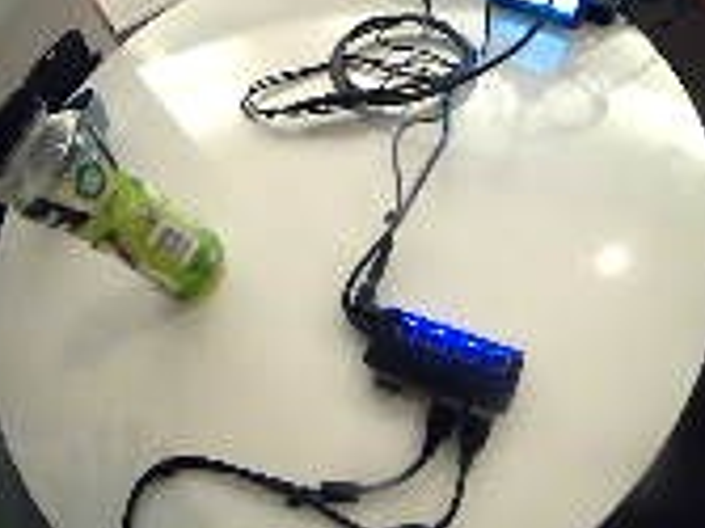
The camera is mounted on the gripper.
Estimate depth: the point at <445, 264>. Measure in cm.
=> approx. 21.3 cm
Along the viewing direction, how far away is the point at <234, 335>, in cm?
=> approx. 22.6 cm
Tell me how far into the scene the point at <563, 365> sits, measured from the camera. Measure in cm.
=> approx. 16.7 cm
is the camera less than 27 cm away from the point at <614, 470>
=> yes
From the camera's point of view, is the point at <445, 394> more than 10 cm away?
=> yes
